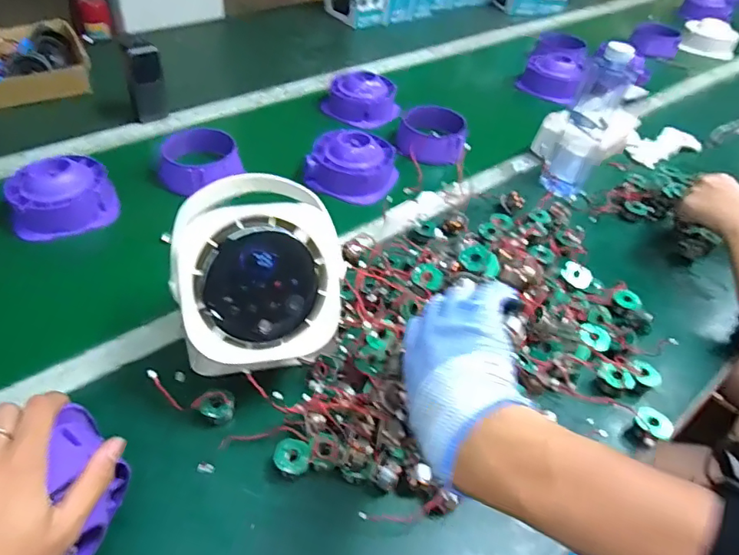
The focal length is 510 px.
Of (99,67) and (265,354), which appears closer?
(265,354)

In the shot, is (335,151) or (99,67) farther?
(99,67)

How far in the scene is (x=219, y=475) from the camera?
46.4 centimetres

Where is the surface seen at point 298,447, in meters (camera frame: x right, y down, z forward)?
(-0.067, 0.157, 0.472)

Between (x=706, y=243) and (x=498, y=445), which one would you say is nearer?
(x=498, y=445)

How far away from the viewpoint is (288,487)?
461mm

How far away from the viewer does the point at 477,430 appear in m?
0.277

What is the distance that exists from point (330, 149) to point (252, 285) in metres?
0.407

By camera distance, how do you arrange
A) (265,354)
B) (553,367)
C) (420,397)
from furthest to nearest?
(553,367) > (265,354) > (420,397)

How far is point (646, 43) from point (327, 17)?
2.748ft

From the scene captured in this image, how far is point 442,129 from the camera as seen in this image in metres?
0.871

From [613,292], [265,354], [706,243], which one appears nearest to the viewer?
[265,354]

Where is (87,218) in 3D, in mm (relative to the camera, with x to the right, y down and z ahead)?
(-394, -82, 676)

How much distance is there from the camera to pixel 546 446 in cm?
27.0

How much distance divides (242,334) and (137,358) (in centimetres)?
16.8

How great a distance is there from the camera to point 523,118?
1.154 metres

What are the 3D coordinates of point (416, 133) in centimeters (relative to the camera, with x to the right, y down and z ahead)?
(7.8, -24.6, 86.0)

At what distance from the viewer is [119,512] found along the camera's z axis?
42.9 centimetres

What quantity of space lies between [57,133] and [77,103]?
7.3 centimetres

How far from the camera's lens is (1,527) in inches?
11.03

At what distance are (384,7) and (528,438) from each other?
124.8 cm

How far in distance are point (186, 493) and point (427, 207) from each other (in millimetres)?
497

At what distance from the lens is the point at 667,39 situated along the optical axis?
133.1 centimetres
